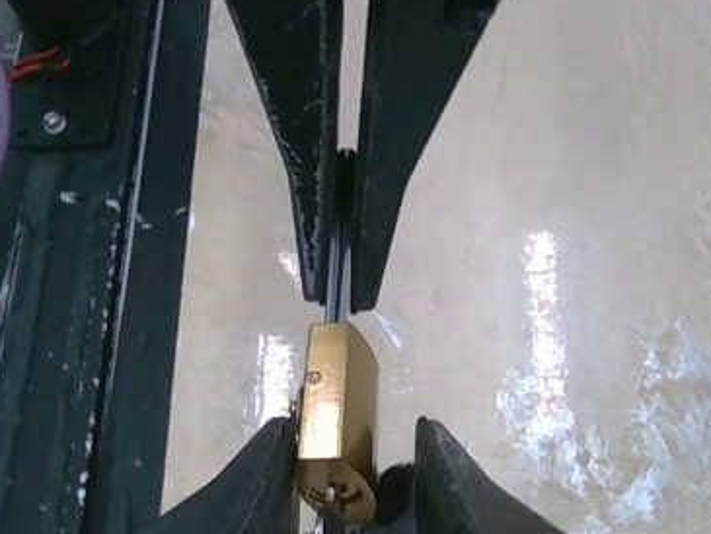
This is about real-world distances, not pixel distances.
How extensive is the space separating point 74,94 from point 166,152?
7.2 centimetres

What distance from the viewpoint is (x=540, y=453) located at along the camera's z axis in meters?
0.372

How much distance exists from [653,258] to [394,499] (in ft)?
1.028

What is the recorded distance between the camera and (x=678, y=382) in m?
0.379

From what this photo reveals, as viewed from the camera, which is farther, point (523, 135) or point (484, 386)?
point (523, 135)

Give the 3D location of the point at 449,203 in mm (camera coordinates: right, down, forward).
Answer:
(53, -35, 440)

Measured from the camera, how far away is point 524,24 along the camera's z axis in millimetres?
489

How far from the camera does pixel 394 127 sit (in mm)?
139

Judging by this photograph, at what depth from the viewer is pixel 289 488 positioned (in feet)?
0.338

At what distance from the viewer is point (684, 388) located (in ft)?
1.239

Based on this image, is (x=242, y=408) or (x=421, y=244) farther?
(x=421, y=244)

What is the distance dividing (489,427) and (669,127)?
0.674ft

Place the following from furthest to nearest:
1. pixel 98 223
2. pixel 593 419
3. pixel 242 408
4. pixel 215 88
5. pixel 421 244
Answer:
pixel 215 88, pixel 98 223, pixel 421 244, pixel 242 408, pixel 593 419

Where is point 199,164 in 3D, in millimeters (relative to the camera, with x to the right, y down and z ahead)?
(-94, -61, 472)

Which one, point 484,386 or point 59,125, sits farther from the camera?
point 59,125

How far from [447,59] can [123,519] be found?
0.333m

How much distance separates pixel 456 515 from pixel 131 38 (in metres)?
0.483

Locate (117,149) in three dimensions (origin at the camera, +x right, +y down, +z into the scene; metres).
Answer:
(-0.145, -0.071, 0.480)

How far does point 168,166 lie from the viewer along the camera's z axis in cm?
47.6

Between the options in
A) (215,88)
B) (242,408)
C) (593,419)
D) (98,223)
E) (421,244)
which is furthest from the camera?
(215,88)

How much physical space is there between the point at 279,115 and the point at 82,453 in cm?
31.7

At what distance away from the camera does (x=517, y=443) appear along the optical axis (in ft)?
1.232

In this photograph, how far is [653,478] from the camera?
36.0 cm
